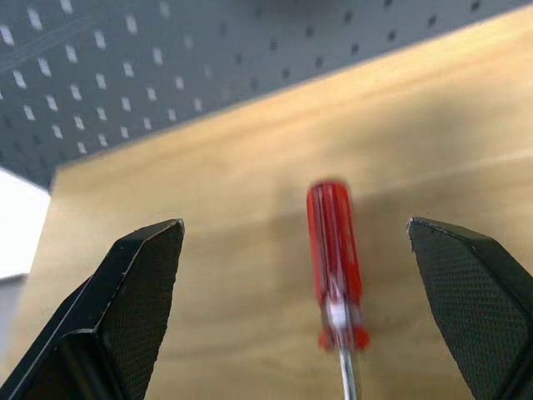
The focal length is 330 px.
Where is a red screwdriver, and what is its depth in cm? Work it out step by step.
Position in the image: (337, 279)
Endpoints: (316, 292), (361, 288)
Span in pixels = √((361 - 316)² + (292 - 288)²) = 45 px
Actual span ≈ 2.2 cm
Depth = focal length × actual span / span in pixels = 330 × 2.2 / 45 = 16.1 cm
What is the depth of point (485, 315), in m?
0.068
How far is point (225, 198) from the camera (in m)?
0.233
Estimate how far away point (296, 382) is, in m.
0.162
